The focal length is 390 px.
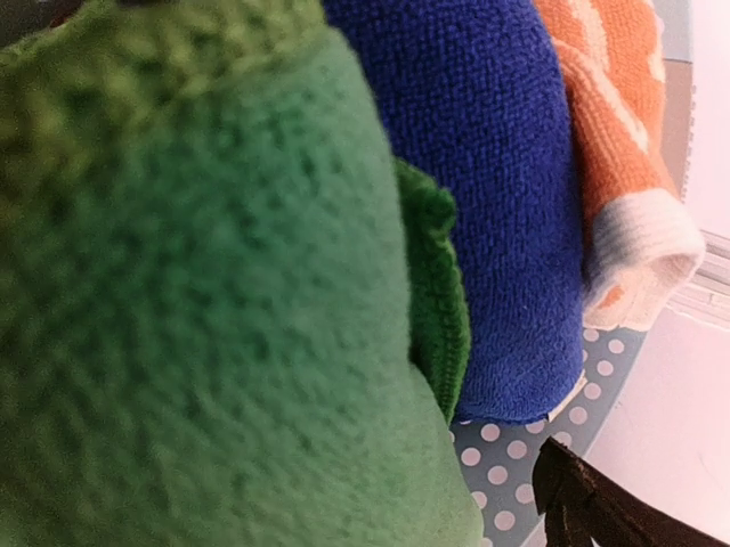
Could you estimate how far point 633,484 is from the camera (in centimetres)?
18.8

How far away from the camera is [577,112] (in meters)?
0.063

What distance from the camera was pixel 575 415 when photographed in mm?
154

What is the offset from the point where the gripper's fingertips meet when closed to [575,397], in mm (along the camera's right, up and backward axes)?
(96, -5, -67)

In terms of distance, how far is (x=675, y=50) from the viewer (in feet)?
0.463

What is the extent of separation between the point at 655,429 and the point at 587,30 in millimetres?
263

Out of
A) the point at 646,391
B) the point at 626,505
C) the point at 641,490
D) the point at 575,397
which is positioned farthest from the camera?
the point at 646,391

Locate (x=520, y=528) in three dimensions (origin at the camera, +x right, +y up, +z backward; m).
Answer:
(0.062, -0.106, -0.127)

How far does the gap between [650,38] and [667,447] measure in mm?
258

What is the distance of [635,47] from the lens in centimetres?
6.6

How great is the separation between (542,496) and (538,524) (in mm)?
59

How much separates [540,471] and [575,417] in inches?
3.03

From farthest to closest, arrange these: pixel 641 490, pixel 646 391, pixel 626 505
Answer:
pixel 646 391 → pixel 641 490 → pixel 626 505

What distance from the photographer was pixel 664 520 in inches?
1.92

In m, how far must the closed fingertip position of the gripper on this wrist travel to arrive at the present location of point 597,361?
0.135

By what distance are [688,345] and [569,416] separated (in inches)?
6.71

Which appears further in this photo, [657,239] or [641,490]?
[641,490]

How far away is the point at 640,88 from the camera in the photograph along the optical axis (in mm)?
71

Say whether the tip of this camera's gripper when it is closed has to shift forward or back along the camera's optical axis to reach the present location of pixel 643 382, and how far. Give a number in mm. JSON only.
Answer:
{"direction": "forward", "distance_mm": 136}

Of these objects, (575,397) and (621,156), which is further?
(575,397)

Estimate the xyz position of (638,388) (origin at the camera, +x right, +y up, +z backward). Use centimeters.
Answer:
(19.6, -8.6, -22.8)

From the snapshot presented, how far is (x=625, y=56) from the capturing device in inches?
2.63

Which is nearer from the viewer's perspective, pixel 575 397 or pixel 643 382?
pixel 575 397

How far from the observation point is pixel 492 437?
6.22 inches

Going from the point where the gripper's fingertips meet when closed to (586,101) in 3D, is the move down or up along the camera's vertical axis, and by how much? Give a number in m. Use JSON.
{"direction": "up", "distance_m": 0.087}

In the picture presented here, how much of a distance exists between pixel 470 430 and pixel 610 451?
138 millimetres

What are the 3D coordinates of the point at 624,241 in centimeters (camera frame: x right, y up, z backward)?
(4.7, 0.6, -6.0)
